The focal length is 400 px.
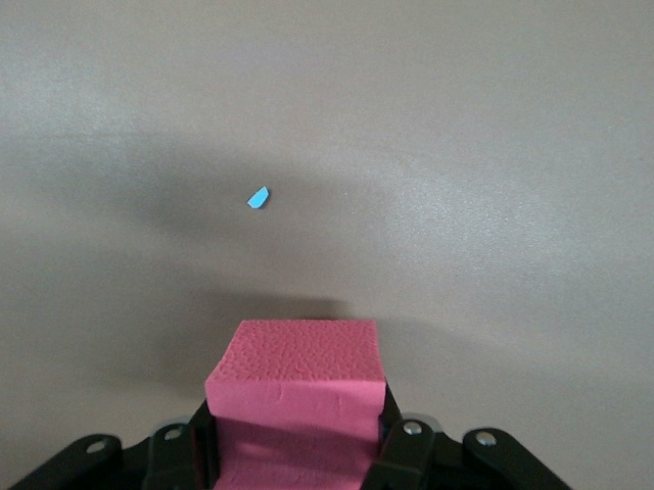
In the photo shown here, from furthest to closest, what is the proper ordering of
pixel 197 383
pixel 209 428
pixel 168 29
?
pixel 197 383 > pixel 168 29 > pixel 209 428

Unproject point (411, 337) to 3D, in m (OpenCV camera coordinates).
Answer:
(0.045, 0.050, 0.216)

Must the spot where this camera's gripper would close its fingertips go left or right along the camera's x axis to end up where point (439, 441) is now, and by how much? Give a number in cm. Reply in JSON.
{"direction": "right", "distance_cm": 4.3}

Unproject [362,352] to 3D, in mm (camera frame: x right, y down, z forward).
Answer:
(11, 37, 139)

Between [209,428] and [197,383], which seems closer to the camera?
[209,428]

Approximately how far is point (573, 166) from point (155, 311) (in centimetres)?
23.6

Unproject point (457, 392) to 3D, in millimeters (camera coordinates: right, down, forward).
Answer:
(71, 81, 219)

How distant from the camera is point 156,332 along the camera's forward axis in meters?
0.217

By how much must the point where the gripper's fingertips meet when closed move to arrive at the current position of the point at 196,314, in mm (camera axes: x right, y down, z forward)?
(-62, -22, 52)

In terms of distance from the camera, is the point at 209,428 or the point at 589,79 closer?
the point at 209,428

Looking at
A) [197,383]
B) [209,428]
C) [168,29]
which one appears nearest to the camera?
[209,428]

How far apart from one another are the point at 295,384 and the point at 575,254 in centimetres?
17.2

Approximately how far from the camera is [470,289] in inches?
8.36

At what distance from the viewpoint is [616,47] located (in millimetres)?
198

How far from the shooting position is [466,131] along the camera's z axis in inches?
8.00

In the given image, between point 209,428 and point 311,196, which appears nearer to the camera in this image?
point 209,428

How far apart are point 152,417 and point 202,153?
15.0cm

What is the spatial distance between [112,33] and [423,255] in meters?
0.197

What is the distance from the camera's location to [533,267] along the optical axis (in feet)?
0.691

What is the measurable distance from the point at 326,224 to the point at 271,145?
0.050 m

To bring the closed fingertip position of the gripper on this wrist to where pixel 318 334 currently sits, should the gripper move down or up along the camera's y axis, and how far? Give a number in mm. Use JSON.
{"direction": "up", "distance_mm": 25}

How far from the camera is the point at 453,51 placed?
19.9 cm

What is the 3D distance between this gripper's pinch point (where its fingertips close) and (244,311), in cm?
6.7

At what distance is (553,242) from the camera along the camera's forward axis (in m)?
0.209

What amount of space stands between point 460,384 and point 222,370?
0.474 feet

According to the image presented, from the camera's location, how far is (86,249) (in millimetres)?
212

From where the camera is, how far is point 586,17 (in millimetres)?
196
